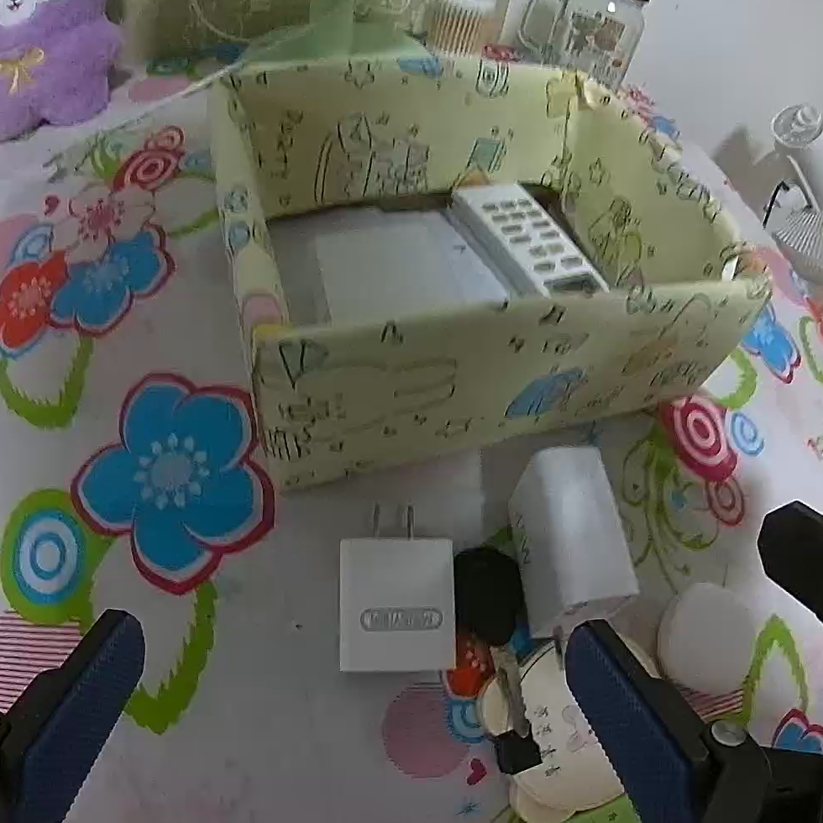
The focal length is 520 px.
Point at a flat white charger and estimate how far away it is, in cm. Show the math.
Pixel: (397, 605)
Edges: (397, 537), (397, 671)
Span in the image = 671 - 537 = 134 px
True span ~ 4.5 cm
Distance from the camera = focal length * true span / span in the image = 520 * 4.5 / 134 = 17.5 cm
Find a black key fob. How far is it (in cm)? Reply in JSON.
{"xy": [485, 593], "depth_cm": 18.7}
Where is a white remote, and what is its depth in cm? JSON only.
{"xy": [523, 240], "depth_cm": 22.7}
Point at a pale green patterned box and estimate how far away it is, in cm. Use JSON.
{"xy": [481, 395], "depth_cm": 15.7}
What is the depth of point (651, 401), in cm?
20.6
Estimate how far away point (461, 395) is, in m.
0.153
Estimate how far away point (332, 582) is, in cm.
19.1
